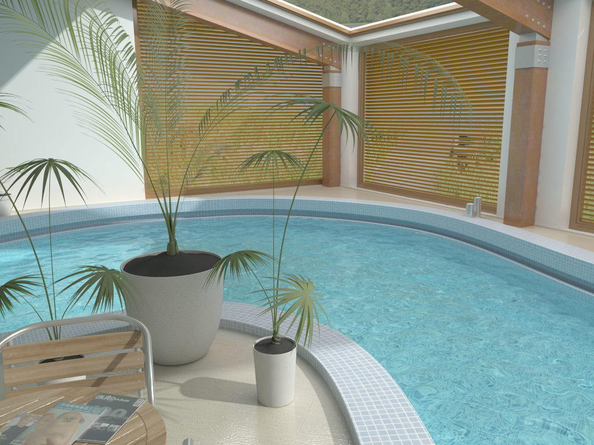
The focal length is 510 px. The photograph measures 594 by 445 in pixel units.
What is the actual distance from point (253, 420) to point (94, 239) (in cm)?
598

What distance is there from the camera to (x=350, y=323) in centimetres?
464

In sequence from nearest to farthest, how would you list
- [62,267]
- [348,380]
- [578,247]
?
1. [348,380]
2. [578,247]
3. [62,267]

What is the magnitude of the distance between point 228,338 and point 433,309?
7.16 feet

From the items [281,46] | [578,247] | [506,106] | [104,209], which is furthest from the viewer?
[281,46]

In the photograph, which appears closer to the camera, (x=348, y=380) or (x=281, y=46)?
(x=348, y=380)

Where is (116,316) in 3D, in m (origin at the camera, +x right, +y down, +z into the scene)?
(-0.79, 0.41, 2.26)

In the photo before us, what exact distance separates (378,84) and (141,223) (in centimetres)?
565

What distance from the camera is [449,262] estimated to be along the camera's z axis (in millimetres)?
6548

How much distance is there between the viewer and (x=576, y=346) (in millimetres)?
4156

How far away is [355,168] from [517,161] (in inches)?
180

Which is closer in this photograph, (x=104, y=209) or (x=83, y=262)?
(x=83, y=262)

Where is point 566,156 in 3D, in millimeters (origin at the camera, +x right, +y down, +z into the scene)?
(3621, -893, 6913)

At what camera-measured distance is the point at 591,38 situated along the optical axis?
6.67 meters

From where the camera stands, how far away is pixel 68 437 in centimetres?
141

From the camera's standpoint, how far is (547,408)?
329 cm

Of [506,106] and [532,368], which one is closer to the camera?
[532,368]

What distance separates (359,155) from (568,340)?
296 inches

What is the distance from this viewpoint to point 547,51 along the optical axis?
6.92 metres

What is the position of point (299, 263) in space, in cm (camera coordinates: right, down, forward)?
(3, 53, 652)

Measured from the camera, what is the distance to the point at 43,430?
1.44 metres

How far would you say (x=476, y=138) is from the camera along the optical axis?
8.75 metres

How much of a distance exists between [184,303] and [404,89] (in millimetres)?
8222
